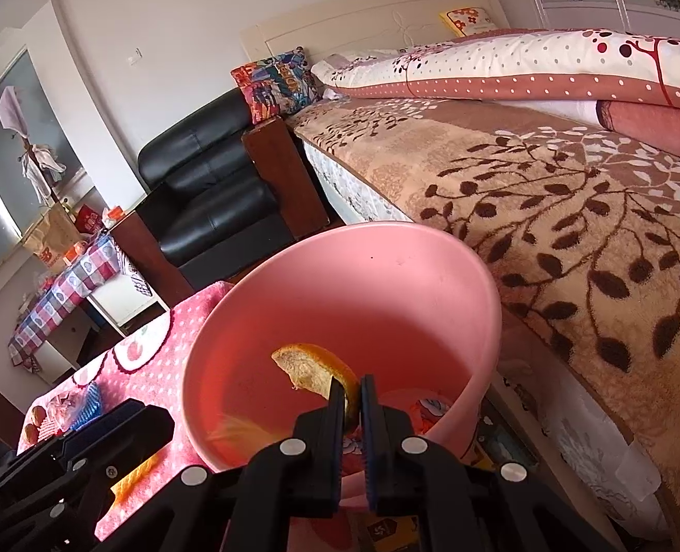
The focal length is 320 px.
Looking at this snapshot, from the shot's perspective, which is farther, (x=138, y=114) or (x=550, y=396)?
(x=138, y=114)

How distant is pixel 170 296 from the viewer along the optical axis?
4.641ft

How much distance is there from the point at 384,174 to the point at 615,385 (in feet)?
1.30

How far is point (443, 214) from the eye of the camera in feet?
1.01

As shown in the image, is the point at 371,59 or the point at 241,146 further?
the point at 241,146

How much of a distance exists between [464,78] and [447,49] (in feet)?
0.51

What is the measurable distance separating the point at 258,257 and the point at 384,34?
150.2cm

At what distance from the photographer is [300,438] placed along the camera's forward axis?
8.1cm

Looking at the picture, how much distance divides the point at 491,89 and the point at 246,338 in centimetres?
53.2

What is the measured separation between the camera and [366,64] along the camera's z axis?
0.97 metres

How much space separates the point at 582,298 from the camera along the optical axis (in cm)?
16.3

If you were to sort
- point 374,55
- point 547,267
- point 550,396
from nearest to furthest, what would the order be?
point 547,267 < point 550,396 < point 374,55

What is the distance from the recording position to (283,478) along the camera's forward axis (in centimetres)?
6.3

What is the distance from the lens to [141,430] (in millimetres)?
103

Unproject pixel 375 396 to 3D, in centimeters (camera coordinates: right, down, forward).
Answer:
(1.2, 4.1, 10.3)

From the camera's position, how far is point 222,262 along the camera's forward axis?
1.38 m

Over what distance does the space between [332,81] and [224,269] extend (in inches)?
38.09

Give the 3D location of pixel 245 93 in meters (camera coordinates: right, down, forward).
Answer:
(-0.496, -0.967, 1.432)

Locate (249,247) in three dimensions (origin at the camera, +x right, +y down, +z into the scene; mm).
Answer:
(-401, -132, 1381)

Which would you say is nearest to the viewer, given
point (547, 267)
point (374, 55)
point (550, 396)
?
point (547, 267)

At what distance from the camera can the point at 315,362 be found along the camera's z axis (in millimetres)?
130

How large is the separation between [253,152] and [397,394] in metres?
1.14
